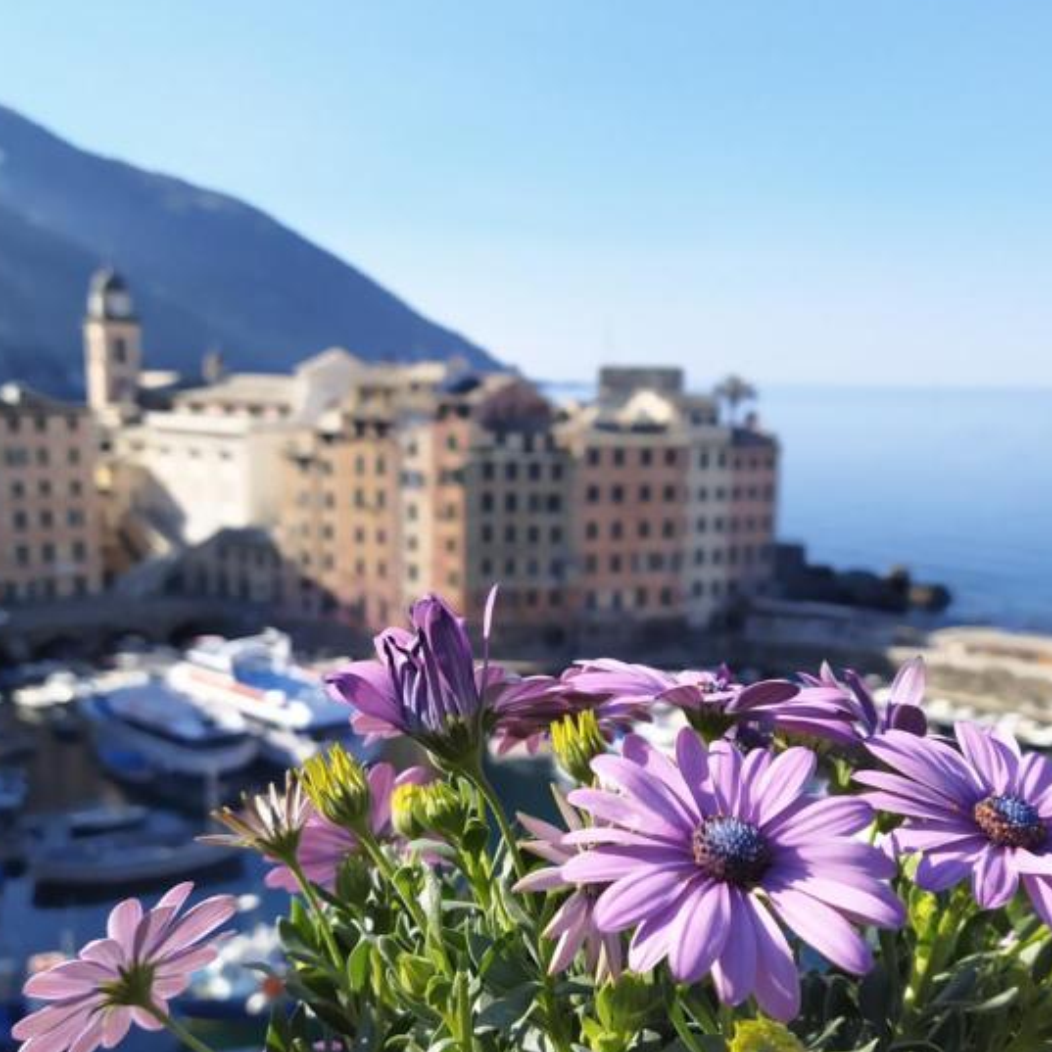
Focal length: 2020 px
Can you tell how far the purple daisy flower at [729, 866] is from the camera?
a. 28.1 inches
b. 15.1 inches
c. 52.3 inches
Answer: b
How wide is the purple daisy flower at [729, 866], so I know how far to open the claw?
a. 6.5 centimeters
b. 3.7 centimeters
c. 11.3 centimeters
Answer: a
